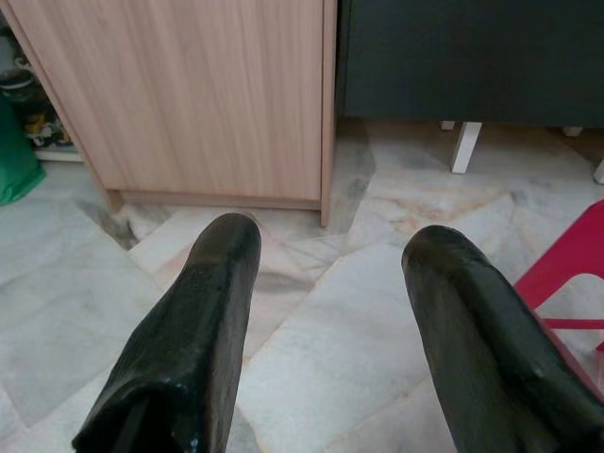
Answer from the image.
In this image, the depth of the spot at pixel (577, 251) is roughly 41.9 cm.
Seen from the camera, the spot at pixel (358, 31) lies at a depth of 76.4 cm.
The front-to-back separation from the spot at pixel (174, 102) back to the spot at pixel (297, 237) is 19.1 cm.
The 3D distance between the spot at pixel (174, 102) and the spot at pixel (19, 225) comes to 57.5 cm.
